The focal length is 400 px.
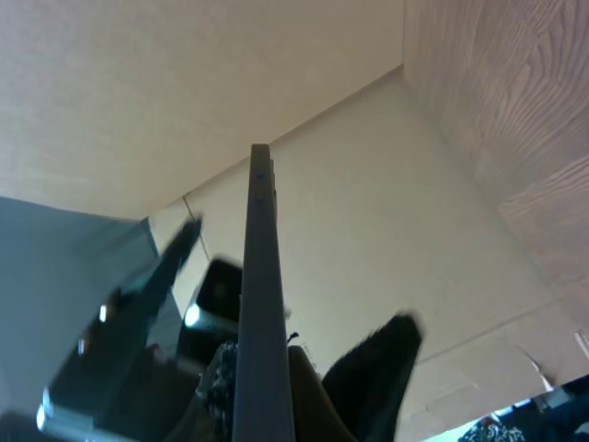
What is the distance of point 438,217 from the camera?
987 mm

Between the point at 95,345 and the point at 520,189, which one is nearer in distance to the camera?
the point at 95,345

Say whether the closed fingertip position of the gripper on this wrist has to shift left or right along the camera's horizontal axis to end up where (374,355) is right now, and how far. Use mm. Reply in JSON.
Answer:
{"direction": "right", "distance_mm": 41}

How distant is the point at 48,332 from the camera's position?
2.129 m

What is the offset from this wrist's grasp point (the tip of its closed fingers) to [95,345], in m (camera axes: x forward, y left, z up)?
(0.039, 0.064, -0.009)

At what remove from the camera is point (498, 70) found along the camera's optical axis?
53.9cm

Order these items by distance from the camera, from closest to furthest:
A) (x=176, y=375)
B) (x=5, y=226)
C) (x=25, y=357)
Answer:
1. (x=176, y=375)
2. (x=25, y=357)
3. (x=5, y=226)

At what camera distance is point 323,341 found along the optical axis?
1.039 meters

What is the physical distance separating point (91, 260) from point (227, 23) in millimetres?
2232

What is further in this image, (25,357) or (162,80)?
(25,357)

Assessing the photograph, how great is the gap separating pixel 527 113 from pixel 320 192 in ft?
1.859

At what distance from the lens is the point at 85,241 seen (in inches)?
95.06

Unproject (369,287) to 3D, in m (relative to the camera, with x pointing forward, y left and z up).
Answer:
(1.025, -0.190, -0.170)

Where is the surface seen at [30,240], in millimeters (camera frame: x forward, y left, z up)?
(2244, 1552, -112)

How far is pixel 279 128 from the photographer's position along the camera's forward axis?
928 millimetres

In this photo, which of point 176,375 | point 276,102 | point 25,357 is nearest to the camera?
point 176,375

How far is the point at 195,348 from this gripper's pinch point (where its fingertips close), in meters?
0.146

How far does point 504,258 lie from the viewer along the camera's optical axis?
37.12 inches

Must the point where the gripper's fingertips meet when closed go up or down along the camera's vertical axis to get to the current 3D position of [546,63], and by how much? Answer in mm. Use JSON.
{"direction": "up", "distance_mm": 204}

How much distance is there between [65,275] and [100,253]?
9.23 inches

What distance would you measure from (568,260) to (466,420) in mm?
509

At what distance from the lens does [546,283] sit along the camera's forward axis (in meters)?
0.869

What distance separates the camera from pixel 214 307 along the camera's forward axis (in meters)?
0.225

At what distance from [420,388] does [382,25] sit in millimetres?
826

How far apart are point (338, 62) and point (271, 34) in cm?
21.2

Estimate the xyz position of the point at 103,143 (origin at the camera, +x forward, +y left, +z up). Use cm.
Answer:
(64.8, 32.0, 13.1)

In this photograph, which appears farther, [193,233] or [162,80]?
[162,80]
